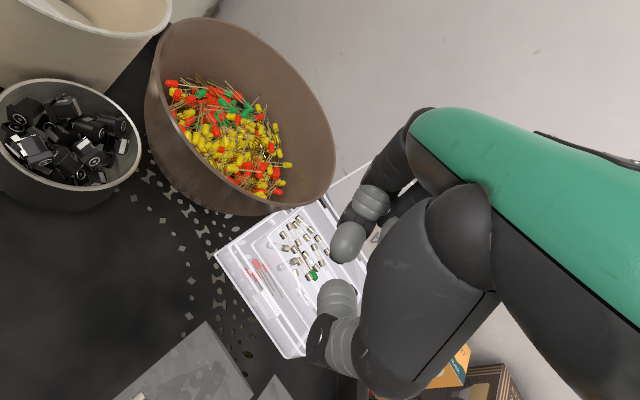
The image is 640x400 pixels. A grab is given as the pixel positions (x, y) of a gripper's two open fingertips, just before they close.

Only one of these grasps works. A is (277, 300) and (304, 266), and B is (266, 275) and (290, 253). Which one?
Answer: A

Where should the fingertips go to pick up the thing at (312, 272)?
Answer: [[280, 268], [302, 297]]

